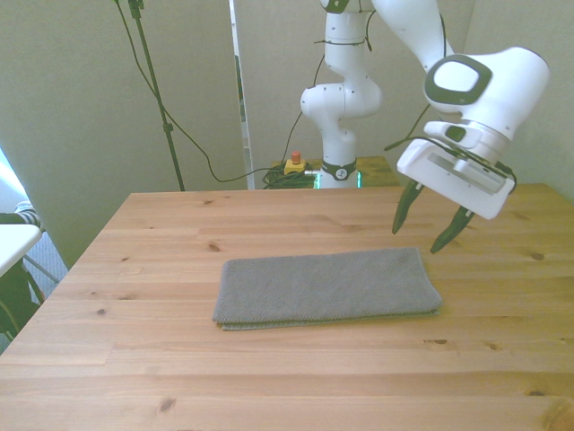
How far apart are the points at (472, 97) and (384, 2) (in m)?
0.279
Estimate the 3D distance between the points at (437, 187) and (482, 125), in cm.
11.7
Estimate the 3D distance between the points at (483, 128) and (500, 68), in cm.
9.6
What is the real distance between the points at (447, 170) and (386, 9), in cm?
35.2
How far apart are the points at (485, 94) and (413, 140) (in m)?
0.126
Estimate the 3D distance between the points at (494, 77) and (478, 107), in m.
0.048
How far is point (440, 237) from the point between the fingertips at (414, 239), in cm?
4.7
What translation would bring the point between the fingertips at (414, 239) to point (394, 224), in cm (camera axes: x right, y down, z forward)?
-4.0, -2.7, -0.6
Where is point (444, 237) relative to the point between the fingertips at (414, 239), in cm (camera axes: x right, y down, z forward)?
4.9, -0.4, -1.1
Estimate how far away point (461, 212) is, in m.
0.614
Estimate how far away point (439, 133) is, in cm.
55.4
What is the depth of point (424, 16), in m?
0.676
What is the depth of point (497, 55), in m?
0.556
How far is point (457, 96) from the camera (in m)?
0.568
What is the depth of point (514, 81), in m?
0.530
